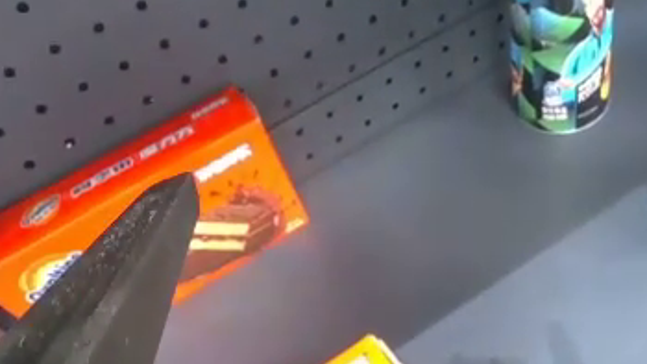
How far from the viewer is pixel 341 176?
1.429 ft

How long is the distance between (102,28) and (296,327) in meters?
0.190

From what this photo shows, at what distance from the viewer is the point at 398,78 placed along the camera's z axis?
1.379ft

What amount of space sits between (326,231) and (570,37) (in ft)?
0.632

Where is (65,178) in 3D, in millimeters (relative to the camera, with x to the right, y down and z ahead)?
(-141, -1, 355)

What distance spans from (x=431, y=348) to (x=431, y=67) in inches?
7.84

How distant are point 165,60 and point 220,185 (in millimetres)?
74

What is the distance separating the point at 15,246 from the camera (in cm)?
33.2

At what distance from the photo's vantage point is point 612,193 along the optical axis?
1.233 feet

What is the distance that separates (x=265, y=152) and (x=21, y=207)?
0.133 m

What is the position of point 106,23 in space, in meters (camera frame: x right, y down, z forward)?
(-0.104, -0.076, 0.318)

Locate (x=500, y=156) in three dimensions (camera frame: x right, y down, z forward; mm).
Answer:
(122, -18, 419)

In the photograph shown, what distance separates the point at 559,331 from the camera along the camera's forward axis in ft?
1.049

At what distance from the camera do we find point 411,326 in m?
0.344

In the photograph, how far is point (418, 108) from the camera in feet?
1.460

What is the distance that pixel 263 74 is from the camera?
1.234 ft

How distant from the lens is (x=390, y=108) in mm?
432

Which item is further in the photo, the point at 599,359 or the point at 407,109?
the point at 407,109

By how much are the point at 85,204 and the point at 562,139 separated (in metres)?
0.305
